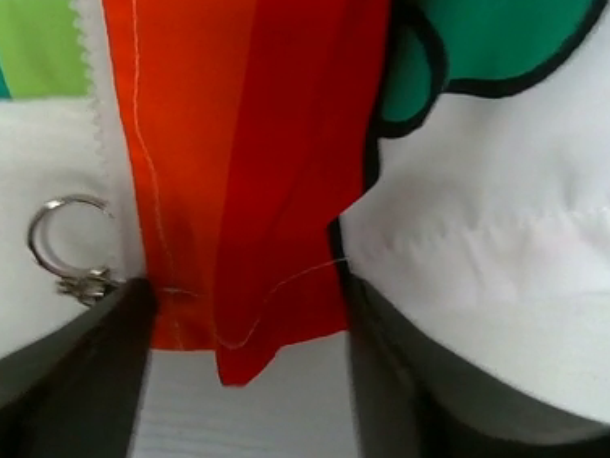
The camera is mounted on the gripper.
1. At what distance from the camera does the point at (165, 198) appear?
Depth: 131 millimeters.
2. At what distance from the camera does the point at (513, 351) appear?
Depth: 159 millimeters.
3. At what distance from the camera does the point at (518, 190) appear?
Depth: 138 millimeters.
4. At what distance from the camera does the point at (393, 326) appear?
Depth: 113 millimeters.
